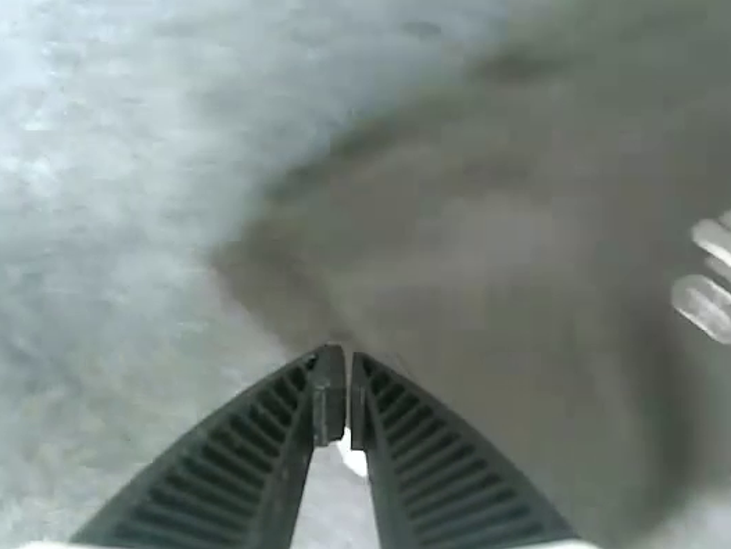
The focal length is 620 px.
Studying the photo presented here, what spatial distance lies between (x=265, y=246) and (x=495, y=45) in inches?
3.38

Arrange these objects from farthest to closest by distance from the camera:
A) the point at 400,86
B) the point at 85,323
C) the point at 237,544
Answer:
the point at 85,323 → the point at 400,86 → the point at 237,544

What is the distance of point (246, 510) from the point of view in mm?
88

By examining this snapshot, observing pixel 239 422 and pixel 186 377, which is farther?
pixel 186 377

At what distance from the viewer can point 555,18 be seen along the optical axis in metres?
0.16

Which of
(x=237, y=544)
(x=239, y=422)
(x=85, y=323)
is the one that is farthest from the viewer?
(x=85, y=323)

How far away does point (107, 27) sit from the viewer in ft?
0.53

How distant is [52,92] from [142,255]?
1.96 inches

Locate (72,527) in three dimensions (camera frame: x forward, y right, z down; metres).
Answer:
(0.226, -0.103, 0.089)

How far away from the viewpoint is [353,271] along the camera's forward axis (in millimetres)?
190

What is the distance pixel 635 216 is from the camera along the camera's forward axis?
18.3 centimetres

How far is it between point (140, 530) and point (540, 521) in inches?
2.08

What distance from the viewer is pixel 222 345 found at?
0.20 metres

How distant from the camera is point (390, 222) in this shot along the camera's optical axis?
0.603 feet

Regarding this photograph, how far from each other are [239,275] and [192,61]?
0.06 meters

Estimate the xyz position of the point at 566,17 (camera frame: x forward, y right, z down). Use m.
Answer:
(0.160, 0.052, -0.067)

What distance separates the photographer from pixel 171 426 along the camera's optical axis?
21.1 cm

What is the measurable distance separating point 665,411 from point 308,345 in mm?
122

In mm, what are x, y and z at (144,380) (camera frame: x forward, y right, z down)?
(204, -70, 34)

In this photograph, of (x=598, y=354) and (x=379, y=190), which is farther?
(x=598, y=354)

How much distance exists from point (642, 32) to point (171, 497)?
0.15 metres

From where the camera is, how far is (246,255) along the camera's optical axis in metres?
0.19

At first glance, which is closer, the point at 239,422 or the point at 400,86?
the point at 239,422
